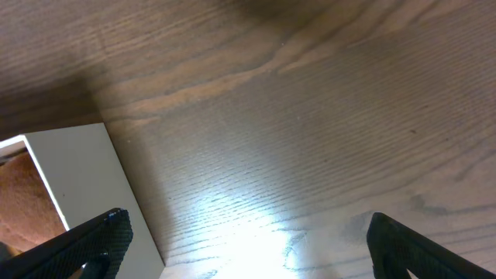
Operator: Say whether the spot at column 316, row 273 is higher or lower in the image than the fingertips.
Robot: Lower.
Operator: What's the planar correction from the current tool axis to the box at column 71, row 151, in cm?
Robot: Left 15.0 cm, down 2.8 cm.
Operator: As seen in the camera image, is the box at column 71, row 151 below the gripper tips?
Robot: No.
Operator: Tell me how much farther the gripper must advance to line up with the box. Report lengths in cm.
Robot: 11.7 cm.
